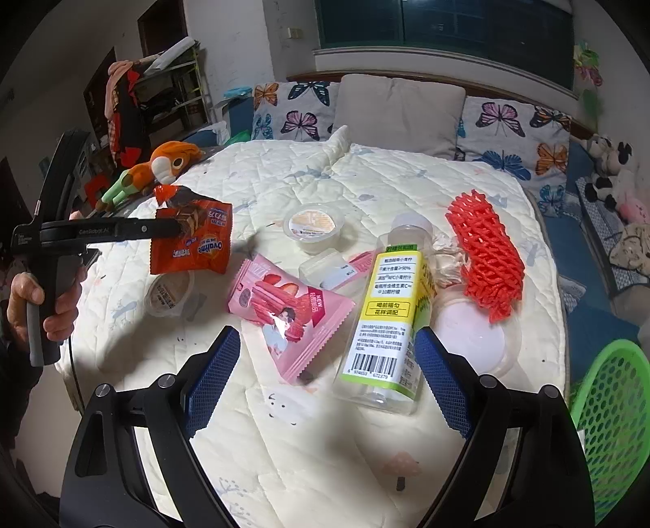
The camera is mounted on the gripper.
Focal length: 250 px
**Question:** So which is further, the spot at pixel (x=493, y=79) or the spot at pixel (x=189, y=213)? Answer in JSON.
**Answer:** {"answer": "spot at pixel (x=493, y=79)"}

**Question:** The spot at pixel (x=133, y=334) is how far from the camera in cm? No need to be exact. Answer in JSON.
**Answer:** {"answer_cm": 22}

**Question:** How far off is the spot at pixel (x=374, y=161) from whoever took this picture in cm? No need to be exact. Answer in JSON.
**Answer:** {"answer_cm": 45}

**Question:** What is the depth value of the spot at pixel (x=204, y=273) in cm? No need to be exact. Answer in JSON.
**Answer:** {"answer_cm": 28}

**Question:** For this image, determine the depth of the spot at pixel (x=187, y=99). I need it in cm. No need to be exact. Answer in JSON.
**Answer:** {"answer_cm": 146}

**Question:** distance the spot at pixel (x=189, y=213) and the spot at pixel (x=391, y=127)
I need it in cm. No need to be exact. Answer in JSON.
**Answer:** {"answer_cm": 97}

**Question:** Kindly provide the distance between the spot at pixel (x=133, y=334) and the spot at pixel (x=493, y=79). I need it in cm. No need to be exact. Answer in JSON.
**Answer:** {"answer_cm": 205}

